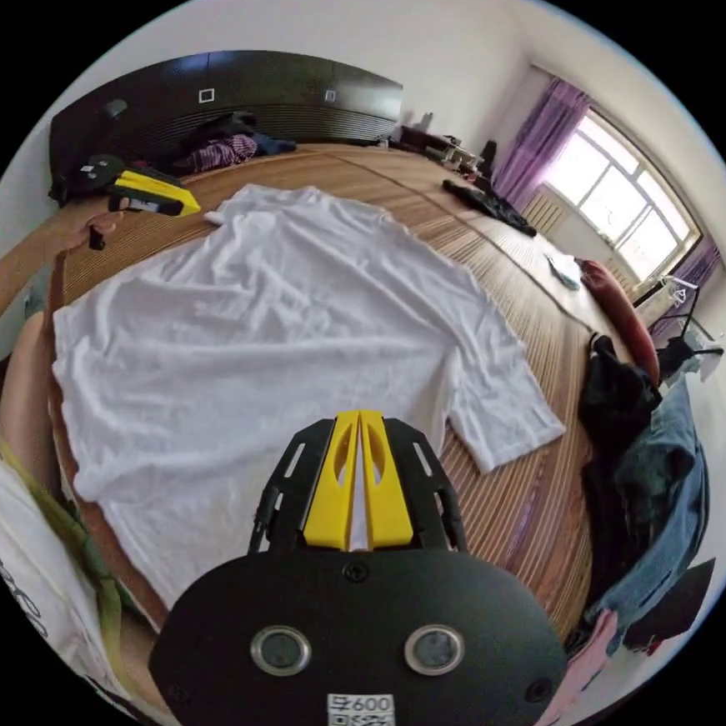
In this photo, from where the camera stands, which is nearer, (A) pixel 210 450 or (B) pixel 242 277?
(A) pixel 210 450

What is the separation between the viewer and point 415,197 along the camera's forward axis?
781 mm

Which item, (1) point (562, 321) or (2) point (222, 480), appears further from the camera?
(1) point (562, 321)

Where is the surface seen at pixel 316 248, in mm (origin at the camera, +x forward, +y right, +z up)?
(460, -96, 240)

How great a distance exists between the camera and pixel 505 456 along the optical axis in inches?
12.80

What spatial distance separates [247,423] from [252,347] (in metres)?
0.110

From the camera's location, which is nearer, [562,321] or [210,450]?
[210,450]

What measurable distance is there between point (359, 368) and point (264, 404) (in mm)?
143

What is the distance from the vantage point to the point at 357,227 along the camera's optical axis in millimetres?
543

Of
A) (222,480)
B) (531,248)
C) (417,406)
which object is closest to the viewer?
(222,480)

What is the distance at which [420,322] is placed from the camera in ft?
1.404

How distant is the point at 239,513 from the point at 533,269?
46.04 inches

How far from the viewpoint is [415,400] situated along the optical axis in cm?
34.2

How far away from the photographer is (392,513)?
0.201 ft

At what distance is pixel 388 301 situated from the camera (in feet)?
1.421

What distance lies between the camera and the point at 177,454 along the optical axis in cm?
21.9

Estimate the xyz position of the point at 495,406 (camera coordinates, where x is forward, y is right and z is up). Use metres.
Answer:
(0.373, 0.234, -0.072)

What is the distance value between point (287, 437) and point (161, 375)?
0.674ft

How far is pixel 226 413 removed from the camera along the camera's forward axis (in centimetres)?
26.2

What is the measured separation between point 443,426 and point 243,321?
0.339m

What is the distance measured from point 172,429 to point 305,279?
0.322m

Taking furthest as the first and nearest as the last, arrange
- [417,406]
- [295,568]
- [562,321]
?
[562,321]
[417,406]
[295,568]

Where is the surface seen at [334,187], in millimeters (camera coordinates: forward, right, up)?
(664, -91, 586)
